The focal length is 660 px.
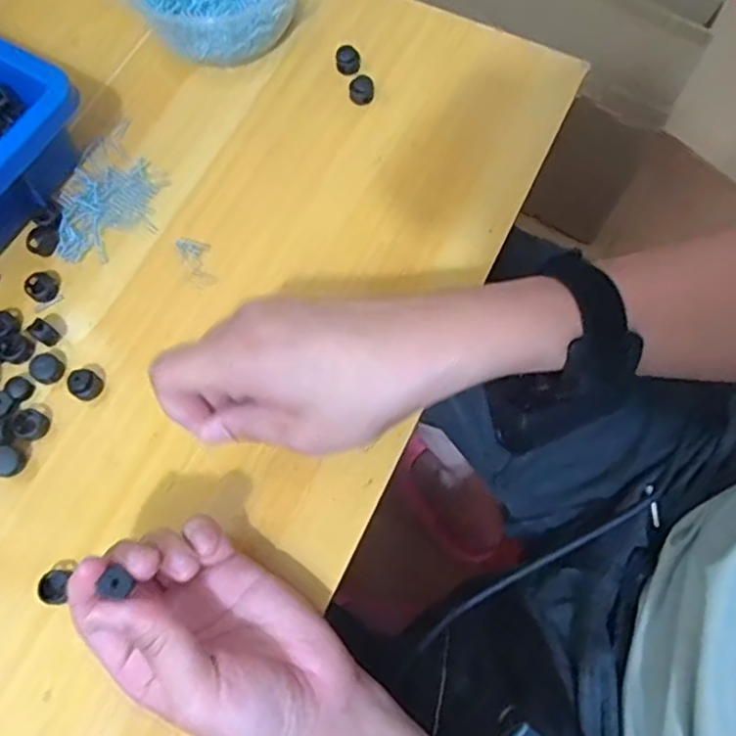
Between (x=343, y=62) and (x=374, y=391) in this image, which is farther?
(x=343, y=62)

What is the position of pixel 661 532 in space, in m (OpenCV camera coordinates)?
(0.177, 0.100, 0.399)

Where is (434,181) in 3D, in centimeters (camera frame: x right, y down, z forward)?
(4.4, -12.4, 43.9)

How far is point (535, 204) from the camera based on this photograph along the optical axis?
963 millimetres

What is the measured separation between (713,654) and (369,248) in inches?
11.16

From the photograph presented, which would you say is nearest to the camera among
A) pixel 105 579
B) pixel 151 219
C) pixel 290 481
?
pixel 105 579

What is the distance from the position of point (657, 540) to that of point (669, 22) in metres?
0.528

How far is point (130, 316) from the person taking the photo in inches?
15.82

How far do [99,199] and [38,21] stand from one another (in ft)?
0.559

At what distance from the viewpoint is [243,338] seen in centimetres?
28.2

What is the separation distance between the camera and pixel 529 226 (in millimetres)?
999

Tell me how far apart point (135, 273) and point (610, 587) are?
34.4cm

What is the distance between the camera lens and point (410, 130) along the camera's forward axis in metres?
0.456

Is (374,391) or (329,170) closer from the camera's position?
(374,391)

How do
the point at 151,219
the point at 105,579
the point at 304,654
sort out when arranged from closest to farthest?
the point at 105,579 < the point at 304,654 < the point at 151,219

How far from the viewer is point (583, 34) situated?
706mm

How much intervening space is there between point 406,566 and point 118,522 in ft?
1.704

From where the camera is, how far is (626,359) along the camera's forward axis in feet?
0.992

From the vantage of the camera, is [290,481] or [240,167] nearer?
[290,481]

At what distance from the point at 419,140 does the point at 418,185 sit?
0.129 ft

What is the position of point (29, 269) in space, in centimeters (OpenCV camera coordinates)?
(-20.9, -6.1, 40.9)

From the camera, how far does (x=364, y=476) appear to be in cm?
36.4

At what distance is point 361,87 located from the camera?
44.9 centimetres
